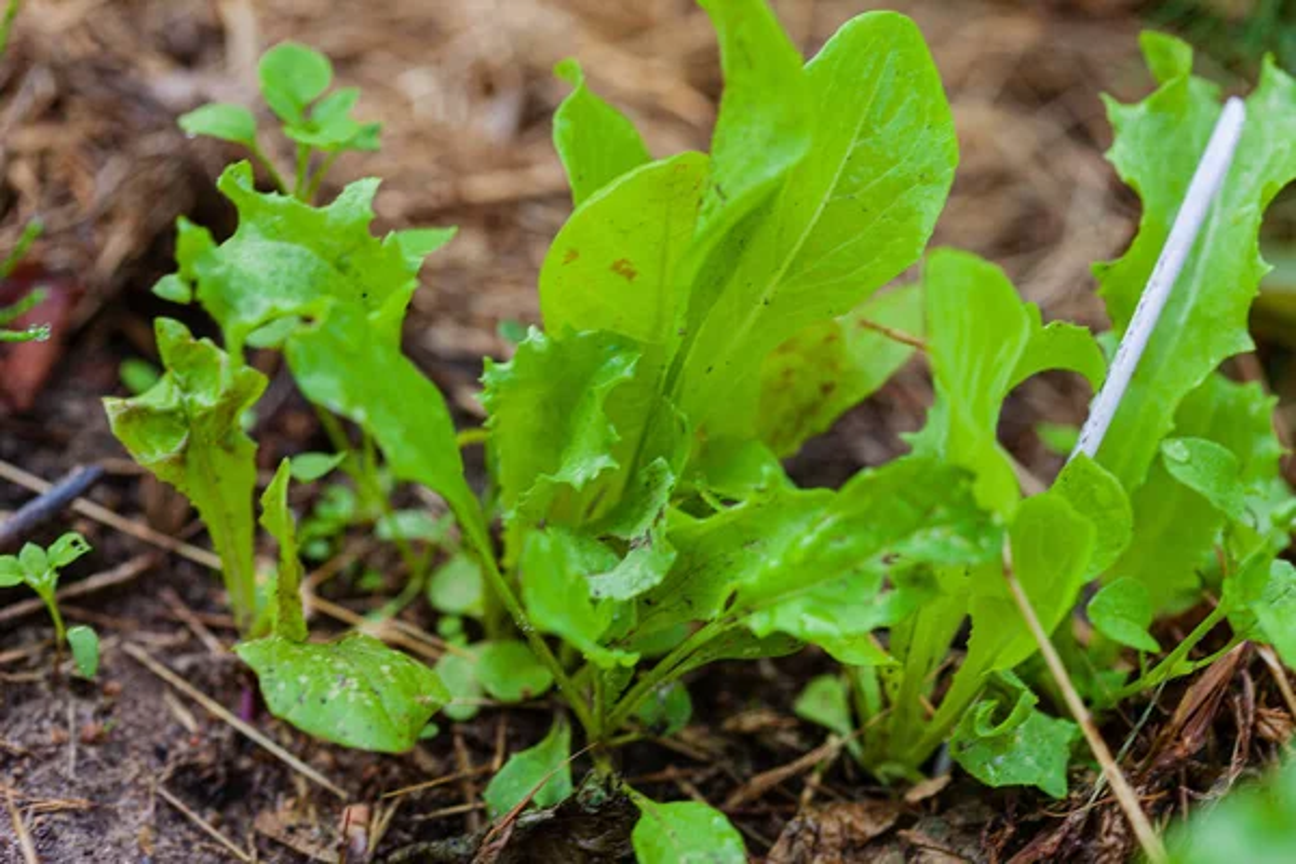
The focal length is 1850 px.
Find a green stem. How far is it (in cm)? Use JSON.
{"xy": [525, 623], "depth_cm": 36.4}
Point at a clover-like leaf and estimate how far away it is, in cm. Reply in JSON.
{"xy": [534, 774], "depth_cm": 37.0}
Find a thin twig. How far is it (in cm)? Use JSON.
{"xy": [232, 718], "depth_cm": 38.7}
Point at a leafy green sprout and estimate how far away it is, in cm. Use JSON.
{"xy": [294, 115], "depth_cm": 39.9}
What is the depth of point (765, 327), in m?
0.371
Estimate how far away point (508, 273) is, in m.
0.515
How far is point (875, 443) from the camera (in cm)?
48.7
